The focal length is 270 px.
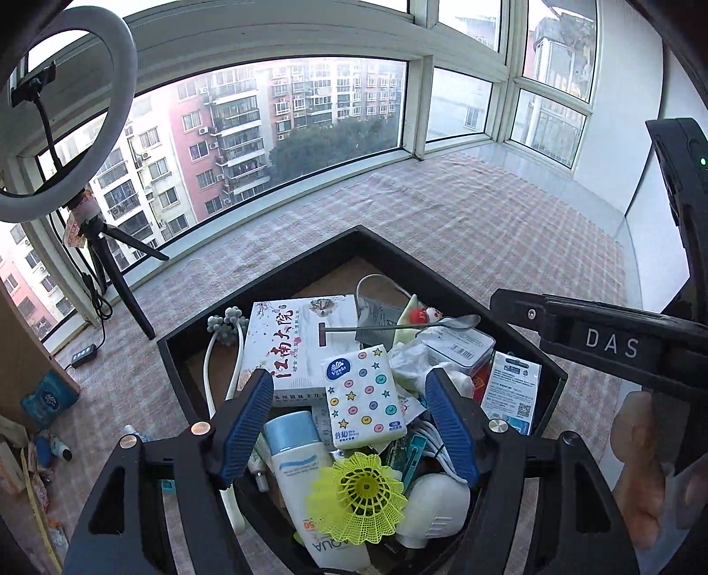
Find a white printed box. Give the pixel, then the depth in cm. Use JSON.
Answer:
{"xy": [288, 345], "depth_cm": 25.9}

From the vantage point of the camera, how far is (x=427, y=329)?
0.27m

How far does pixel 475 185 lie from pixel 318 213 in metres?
0.43

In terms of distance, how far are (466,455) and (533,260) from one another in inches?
19.30

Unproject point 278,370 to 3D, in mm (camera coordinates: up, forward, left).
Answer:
(-64, 238, 65)

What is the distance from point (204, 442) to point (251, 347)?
0.20 metres

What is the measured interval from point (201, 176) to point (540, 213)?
0.79 m

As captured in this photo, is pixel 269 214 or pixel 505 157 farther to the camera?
pixel 505 157

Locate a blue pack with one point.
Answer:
(49,398)

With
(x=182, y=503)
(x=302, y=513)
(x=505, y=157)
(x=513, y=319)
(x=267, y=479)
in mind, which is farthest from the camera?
(x=505, y=157)

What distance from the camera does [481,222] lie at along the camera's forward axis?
500 mm

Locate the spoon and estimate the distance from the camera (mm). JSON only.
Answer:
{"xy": [398, 327], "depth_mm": 282}

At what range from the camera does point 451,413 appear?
0.08m

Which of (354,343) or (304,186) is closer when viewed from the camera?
(354,343)

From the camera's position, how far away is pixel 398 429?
16.4 cm

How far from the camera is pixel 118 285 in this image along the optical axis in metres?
0.26

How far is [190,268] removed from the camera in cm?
40.5

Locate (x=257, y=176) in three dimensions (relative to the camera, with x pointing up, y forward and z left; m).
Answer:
(0.250, 0.487, 0.186)

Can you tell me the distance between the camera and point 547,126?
84.0cm

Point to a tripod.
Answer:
(67, 120)

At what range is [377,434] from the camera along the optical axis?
0.541 ft

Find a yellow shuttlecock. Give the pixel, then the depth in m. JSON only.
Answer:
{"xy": [359, 496], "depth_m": 0.130}

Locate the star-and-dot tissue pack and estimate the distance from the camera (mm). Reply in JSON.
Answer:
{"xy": [365, 400], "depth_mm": 180}
